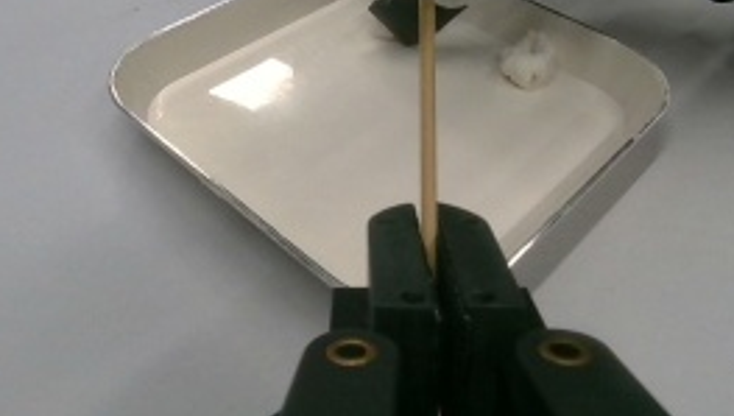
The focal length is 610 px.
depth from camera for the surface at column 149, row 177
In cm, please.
19.5 centimetres
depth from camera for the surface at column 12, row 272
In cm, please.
16.8 centimetres
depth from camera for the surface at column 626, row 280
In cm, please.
17.4 centimetres
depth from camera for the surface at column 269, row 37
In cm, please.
24.7 centimetres
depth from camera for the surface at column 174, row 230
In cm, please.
18.1 centimetres
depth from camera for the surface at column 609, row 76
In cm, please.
22.7 centimetres
